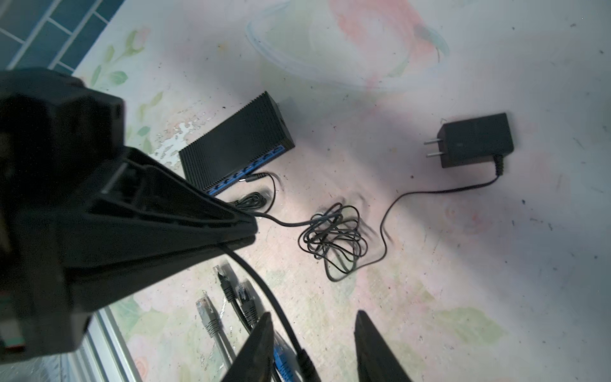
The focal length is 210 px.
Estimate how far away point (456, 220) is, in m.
0.208
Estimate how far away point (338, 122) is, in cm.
25.7
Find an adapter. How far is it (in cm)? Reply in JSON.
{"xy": [476, 139], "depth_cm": 19.0}
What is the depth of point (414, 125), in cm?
23.2
